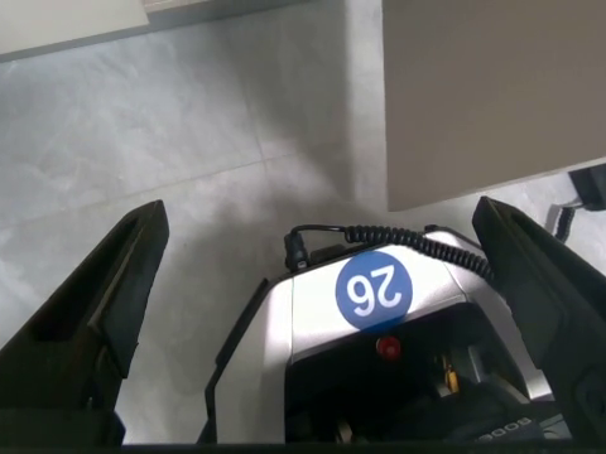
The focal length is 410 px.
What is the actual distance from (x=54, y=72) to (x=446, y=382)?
2.516 ft

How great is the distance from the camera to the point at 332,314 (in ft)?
1.616

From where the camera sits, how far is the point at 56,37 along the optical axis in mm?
530

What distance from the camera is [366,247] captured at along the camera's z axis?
50.7 cm

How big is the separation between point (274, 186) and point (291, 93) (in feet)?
0.567

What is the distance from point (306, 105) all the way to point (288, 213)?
0.203 m

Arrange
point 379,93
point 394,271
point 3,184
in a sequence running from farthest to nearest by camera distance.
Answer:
point 379,93, point 3,184, point 394,271

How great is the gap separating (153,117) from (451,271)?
1.779 ft

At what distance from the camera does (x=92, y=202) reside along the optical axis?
27.13 inches

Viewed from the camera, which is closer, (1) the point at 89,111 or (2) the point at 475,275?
(2) the point at 475,275

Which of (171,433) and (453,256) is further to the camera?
(171,433)

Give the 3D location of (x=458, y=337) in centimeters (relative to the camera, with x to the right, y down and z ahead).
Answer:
(19.7, 14.0, 52.2)

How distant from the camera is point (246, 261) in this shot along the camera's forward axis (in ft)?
2.401

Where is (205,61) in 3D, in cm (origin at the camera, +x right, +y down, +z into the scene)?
(-17.4, -29.4, 73.0)

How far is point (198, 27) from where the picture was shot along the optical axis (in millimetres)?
729

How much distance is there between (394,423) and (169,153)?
545mm

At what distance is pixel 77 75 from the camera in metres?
0.688

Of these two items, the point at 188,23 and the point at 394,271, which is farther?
the point at 188,23

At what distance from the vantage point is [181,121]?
2.357 feet

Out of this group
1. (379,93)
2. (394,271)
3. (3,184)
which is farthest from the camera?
(379,93)

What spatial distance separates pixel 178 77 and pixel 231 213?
0.256 metres

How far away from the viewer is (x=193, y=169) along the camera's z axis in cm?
71.9

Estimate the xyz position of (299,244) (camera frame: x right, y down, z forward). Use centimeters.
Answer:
(-0.4, 2.2, 52.2)
